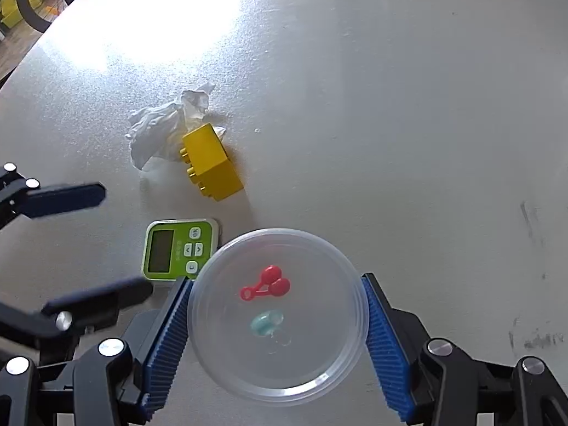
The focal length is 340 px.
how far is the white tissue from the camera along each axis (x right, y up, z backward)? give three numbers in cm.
(-7.2, 4.1, -19.7)

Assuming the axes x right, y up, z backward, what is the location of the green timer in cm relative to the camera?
(-5.4, -2.9, -18.5)

